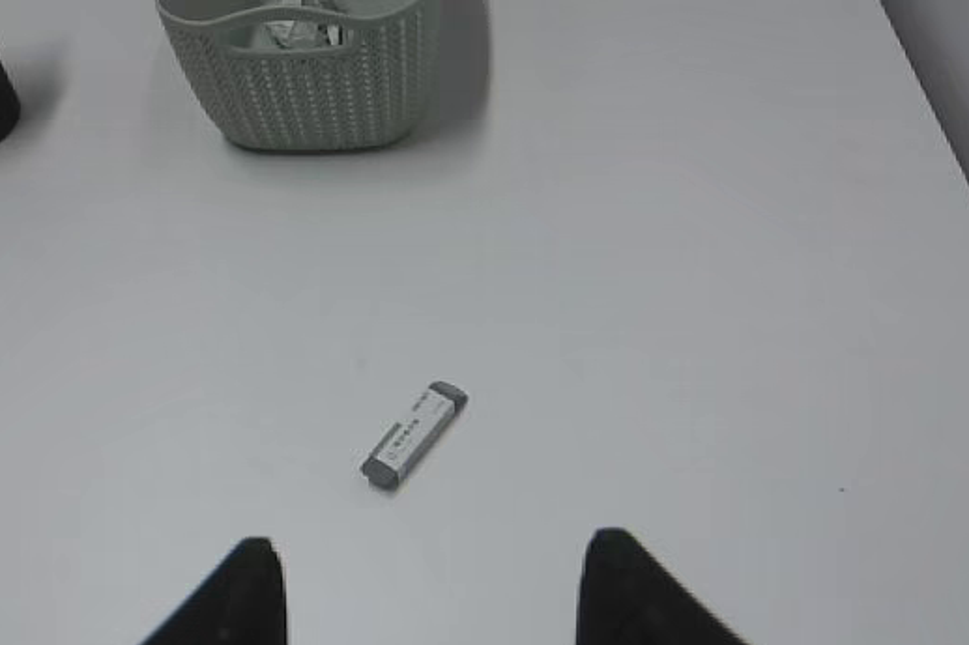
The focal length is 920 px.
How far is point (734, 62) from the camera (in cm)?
56.5
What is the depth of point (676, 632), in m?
0.09
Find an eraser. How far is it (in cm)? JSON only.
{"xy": [408, 440], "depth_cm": 40.5}
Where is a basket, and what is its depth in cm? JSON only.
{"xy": [354, 94], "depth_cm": 49.1}
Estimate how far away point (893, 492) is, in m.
0.39
